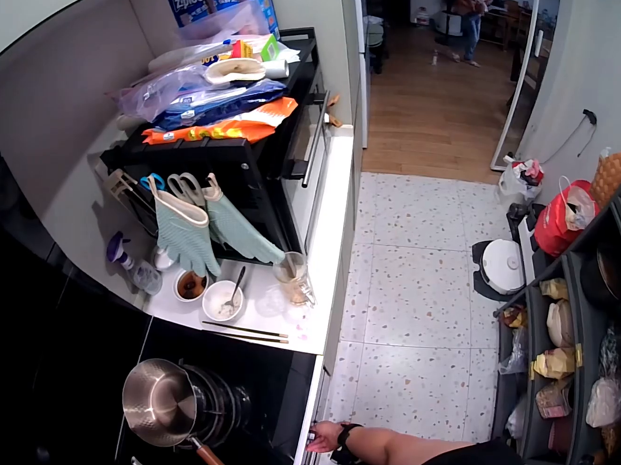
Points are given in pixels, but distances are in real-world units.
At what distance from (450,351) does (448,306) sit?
0.880 feet

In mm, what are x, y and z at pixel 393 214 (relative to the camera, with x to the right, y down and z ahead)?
(565, -122, 1902)

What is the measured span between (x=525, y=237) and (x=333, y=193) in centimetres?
127.5

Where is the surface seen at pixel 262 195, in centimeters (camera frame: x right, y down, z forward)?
(-8.5, -6.6, 51.3)

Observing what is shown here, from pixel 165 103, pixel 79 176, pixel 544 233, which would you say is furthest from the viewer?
pixel 544 233

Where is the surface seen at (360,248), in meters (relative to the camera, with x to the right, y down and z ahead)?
(0.314, 0.101, 1.796)

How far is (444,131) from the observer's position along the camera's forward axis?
243.5cm

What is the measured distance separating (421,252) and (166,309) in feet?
4.854

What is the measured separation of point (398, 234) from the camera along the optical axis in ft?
6.019

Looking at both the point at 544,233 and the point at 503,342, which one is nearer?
the point at 544,233

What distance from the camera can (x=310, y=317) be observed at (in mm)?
728

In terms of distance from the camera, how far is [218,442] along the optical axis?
0.547 meters

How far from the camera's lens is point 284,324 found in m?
0.724

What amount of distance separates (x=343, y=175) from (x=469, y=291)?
1.169 metres

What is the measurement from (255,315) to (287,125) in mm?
491

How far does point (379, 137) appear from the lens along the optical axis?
2.476m

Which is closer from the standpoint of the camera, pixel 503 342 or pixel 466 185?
pixel 503 342

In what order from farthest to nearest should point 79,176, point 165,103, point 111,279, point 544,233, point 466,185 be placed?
1. point 466,185
2. point 544,233
3. point 111,279
4. point 79,176
5. point 165,103

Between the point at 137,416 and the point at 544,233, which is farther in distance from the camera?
the point at 544,233

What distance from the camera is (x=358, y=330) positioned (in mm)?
1515

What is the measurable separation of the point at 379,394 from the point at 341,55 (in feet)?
5.104

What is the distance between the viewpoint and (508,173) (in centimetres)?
164.7

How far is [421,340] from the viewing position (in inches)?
56.16
